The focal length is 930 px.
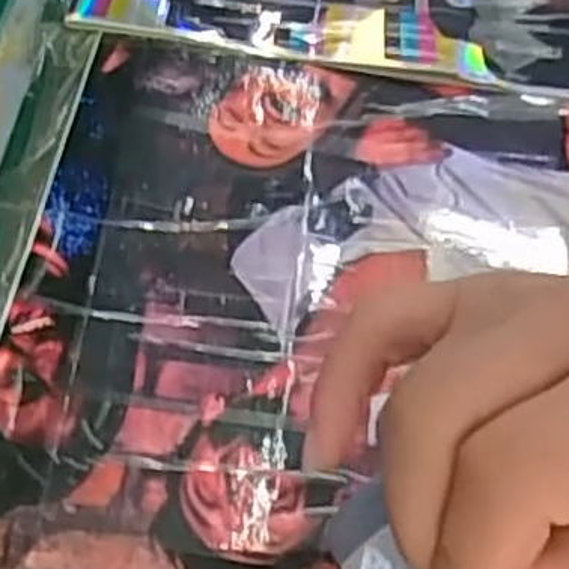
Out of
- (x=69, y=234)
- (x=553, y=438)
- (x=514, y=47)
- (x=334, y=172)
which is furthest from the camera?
(x=514, y=47)

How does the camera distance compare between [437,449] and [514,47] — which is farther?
[514,47]

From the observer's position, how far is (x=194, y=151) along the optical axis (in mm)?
394

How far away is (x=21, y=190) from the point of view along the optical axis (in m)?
0.370

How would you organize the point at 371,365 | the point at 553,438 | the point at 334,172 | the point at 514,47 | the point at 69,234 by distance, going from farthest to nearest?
1. the point at 514,47
2. the point at 334,172
3. the point at 69,234
4. the point at 371,365
5. the point at 553,438

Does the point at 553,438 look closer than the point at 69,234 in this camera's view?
Yes

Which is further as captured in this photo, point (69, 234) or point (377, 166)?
point (377, 166)

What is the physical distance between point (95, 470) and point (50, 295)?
0.069 meters

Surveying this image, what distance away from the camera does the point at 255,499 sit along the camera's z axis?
1.042 feet

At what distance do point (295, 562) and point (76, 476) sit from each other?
0.242 ft

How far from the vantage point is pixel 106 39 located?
425mm

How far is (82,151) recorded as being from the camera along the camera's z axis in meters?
0.384

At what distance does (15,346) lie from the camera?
33.2cm

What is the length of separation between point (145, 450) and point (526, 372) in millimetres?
150

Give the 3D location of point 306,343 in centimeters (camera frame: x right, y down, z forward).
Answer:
(0.7, 2.1, 35.3)

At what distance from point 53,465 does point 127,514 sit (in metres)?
0.029

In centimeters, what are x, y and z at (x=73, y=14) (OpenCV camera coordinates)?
(-10.1, -12.9, 42.7)

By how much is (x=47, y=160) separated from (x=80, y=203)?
28mm

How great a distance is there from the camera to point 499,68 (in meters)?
0.447

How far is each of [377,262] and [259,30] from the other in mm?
137

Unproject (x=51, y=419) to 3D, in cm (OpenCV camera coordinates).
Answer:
(-7.9, 4.5, 32.1)

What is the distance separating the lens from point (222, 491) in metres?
0.318

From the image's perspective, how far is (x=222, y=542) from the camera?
310 millimetres
